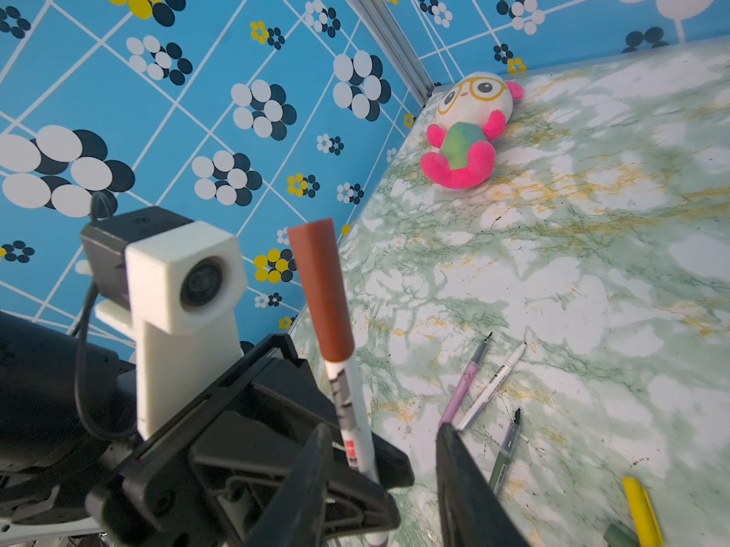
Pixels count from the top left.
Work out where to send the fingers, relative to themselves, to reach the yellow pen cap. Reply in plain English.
19.6 cm right, 16.6 cm down and 6.8 cm forward, relative to the hand.
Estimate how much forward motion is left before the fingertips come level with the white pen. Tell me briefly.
18.9 cm or so.
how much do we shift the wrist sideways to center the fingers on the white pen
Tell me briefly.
14.0 cm right, roughly.
